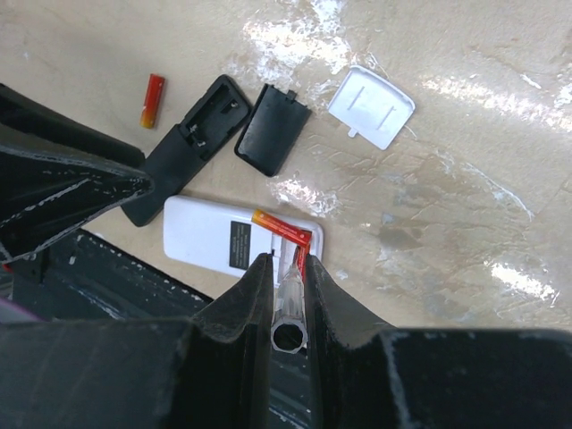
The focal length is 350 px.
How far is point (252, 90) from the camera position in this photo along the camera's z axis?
0.842 feet

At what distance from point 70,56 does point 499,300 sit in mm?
400

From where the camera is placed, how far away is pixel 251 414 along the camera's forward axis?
0.231 feet

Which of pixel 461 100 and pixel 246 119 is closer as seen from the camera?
pixel 461 100

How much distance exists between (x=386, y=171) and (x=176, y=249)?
17.6cm

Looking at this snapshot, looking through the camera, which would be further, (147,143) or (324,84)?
(147,143)

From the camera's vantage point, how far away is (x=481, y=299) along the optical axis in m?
0.226

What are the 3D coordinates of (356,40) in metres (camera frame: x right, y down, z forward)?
(0.041, -0.115, 0.224)

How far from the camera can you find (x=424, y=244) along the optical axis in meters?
0.233

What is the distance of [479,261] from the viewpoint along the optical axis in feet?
0.730

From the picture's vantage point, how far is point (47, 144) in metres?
0.161

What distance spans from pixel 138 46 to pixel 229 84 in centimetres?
10.0

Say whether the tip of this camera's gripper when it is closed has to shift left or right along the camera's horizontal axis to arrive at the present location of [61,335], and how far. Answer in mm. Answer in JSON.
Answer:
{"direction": "left", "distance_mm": 21}

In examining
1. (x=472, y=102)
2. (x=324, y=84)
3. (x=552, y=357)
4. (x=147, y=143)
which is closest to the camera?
(x=552, y=357)

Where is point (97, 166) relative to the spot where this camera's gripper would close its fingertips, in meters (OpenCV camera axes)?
(-0.098, -0.045, 0.028)

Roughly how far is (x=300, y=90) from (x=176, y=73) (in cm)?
10.7

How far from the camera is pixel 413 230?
23.4cm

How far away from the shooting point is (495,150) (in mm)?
208

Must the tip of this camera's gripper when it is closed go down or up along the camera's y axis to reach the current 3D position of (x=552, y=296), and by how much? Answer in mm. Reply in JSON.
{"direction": "down", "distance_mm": 28}

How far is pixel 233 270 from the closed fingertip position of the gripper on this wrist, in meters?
0.131

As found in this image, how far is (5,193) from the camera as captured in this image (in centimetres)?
16.0

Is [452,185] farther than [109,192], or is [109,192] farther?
[452,185]

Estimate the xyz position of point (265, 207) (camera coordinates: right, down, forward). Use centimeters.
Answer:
(-2.1, -0.9, 27.1)

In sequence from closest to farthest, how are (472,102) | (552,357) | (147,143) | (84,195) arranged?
(552,357) < (84,195) < (472,102) < (147,143)

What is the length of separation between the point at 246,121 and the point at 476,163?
0.157m

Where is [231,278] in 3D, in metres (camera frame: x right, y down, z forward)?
(-0.052, 0.049, 0.296)

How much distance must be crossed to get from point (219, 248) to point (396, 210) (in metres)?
0.134
